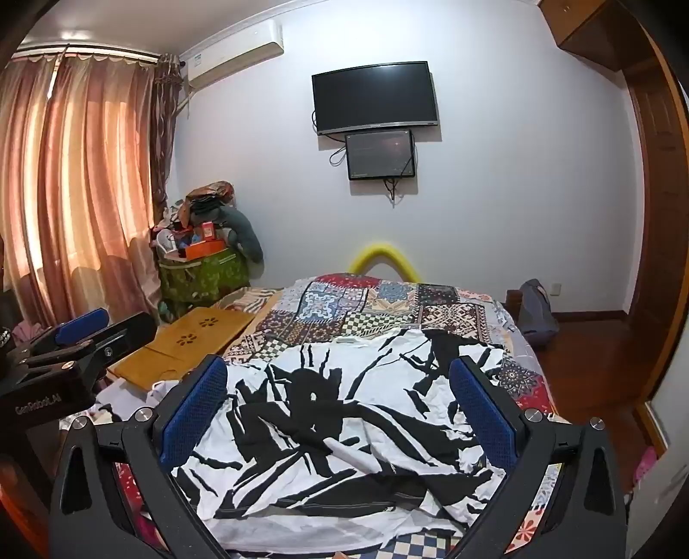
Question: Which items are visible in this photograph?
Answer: The photograph shows a bed with a patterned cover, a black and white garment, curtains, a wall-mounted screen, an air conditioner and parts of a gripper.

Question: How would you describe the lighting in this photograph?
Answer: The room is lit by daylight, with a warm glow coming through the curtains on the left.

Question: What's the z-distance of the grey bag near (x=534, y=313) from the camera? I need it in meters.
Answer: 1.24

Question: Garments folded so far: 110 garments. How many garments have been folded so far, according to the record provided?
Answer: 110 garments

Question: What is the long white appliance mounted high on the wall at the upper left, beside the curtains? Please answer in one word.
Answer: Conditioner

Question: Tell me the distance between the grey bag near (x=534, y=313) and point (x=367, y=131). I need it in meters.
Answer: 1.46

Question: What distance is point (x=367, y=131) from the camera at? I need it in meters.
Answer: 1.39

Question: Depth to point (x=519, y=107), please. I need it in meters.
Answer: 1.09

